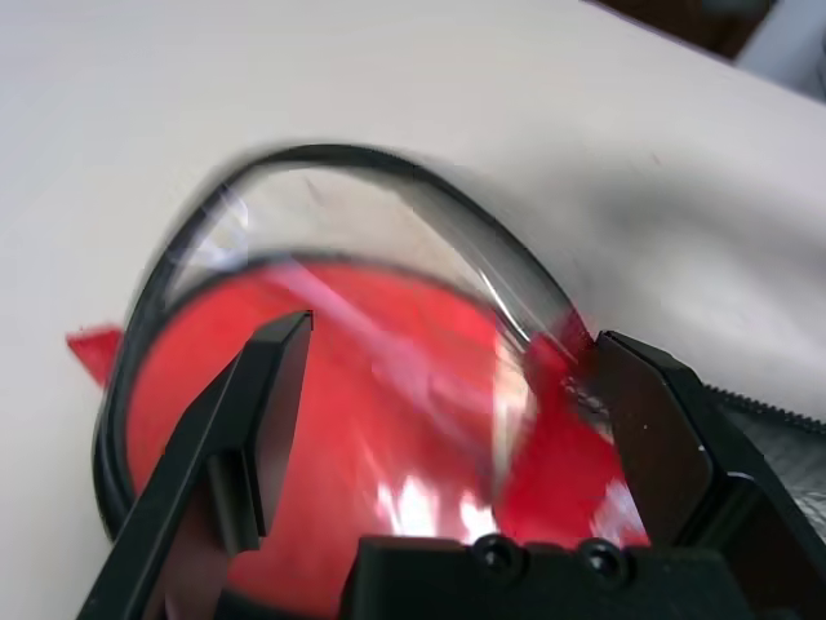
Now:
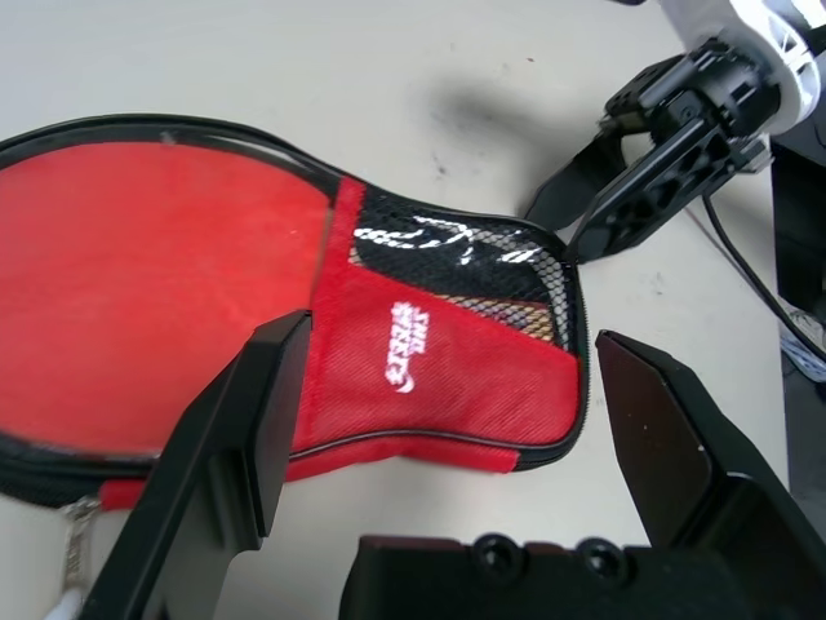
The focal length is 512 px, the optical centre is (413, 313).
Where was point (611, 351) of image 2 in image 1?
on the gripper
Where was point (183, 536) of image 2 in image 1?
on the gripper
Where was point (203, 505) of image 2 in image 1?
on the gripper
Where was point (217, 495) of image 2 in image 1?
on the gripper
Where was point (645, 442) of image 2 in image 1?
on the gripper
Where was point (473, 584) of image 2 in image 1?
on the gripper
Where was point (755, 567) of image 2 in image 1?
on the gripper
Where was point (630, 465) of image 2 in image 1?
on the gripper
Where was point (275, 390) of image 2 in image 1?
on the gripper
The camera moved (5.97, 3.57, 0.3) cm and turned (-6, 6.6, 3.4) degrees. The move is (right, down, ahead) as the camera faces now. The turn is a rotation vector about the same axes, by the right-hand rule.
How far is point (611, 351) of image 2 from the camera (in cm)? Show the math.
Match in image 1: it moves with the camera, so can't triangulate
Estimated depth ≈ 12.1 cm
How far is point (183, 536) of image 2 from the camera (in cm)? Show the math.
Match in image 1: it moves with the camera, so can't triangulate
Estimated depth ≈ 6.8 cm
